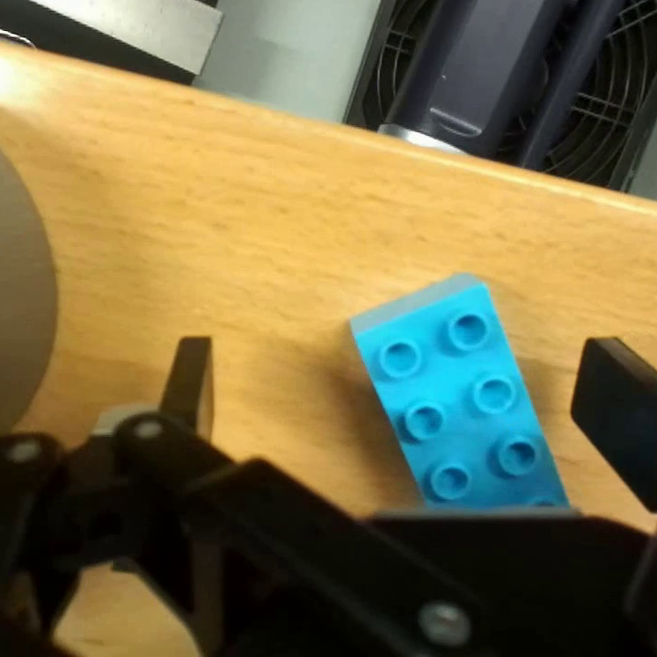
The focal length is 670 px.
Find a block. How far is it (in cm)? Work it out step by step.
Pixel: (430, 338)
Opposite edges: (396, 436), (524, 384)
Size in the image = sqrt((524 - 396)^2 + (436 - 384)^2) = 138 px
Actual size ≈ 3.3 cm
Distance from the camera = focal length * actual size / size in the image = 670 * 3.3 / 138 = 16.0 cm
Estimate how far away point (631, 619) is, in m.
0.071
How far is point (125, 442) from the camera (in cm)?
11.1
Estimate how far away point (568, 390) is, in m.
0.181
